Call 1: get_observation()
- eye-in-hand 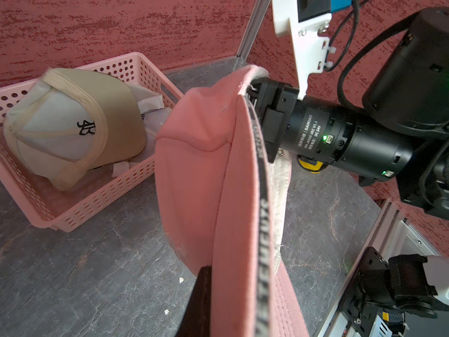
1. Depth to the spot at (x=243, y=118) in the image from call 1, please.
9.4 centimetres
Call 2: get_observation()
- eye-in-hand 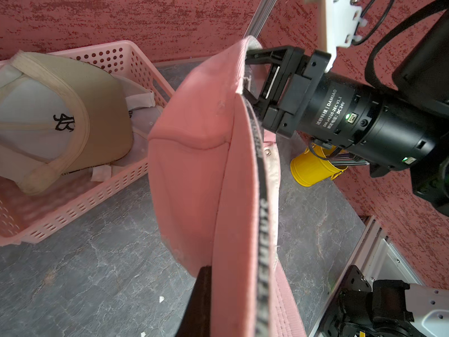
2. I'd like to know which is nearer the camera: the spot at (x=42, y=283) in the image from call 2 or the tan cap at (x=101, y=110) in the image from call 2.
The spot at (x=42, y=283) in the image from call 2
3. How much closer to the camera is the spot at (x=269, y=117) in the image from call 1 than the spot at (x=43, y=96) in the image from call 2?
15.0 centimetres
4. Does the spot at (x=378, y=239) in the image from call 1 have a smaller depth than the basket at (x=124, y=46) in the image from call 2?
No
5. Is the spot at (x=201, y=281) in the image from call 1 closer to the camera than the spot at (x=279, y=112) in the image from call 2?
Yes
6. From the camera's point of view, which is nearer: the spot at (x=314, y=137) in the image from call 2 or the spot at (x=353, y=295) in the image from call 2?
The spot at (x=314, y=137) in the image from call 2
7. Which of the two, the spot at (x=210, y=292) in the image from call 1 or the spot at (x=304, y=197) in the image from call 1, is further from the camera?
The spot at (x=304, y=197) in the image from call 1
